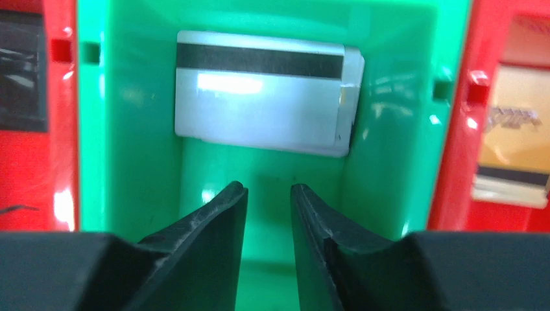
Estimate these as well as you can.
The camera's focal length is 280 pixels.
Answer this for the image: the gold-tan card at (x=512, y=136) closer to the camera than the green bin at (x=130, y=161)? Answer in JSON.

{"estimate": false}

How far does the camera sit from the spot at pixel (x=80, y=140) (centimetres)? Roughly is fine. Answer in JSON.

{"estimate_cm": 9}

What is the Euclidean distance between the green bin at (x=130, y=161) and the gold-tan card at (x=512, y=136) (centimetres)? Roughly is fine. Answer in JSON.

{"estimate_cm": 18}

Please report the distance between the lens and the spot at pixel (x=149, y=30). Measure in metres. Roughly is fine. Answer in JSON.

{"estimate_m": 0.11}

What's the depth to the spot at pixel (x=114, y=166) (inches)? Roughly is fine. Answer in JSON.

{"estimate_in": 4}

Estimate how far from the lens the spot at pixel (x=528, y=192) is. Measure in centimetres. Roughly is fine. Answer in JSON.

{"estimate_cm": 15}

